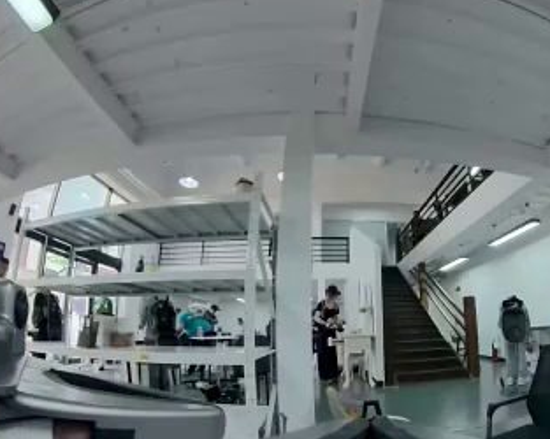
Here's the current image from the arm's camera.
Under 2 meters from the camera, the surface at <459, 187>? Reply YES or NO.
NO.
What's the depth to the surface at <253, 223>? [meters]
About 1.43 meters.
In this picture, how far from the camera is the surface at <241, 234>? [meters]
About 2.07 meters.
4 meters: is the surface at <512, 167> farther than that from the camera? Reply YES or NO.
NO.
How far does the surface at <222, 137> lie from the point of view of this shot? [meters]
About 2.31 meters.
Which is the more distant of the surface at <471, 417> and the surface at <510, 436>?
The surface at <471, 417>.
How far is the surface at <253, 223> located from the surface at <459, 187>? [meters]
About 4.22 meters.
